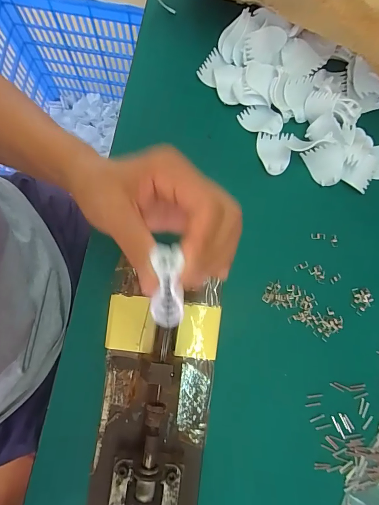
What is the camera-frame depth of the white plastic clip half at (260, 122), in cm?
35.5
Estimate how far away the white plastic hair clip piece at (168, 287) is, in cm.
19.2
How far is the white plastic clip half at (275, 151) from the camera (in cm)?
35.2
